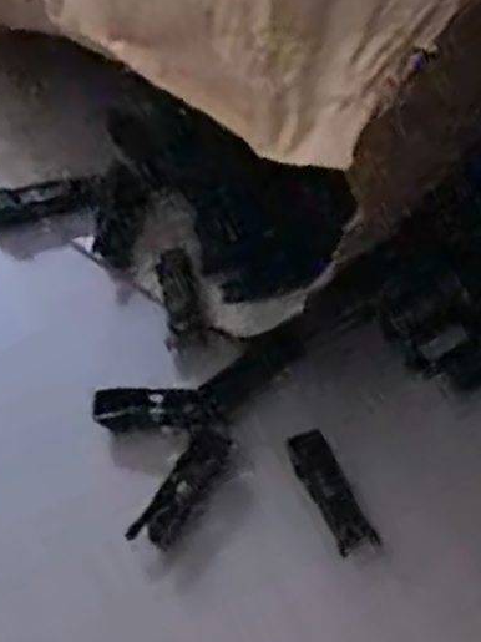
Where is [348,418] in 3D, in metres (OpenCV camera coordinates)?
(0.053, 0.048, 0.481)

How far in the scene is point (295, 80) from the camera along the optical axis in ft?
1.355

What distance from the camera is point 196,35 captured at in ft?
1.524

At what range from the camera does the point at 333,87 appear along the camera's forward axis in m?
0.401

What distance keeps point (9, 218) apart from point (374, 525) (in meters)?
0.277

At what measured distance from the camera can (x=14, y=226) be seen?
0.587m

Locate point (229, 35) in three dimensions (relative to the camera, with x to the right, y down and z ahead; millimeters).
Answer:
(-3, -113, 429)

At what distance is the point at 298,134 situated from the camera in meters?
0.405

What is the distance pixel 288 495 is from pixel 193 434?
0.181 ft

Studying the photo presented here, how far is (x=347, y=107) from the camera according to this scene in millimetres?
392

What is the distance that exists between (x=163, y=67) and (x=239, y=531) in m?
0.221

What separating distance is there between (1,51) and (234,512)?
0.306 meters

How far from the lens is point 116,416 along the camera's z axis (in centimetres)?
48.8

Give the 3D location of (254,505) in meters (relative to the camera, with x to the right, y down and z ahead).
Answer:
(0.007, 0.088, 0.467)

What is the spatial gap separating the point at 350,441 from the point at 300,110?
0.519 ft

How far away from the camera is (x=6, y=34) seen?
23.98 inches

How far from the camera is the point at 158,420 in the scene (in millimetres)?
487
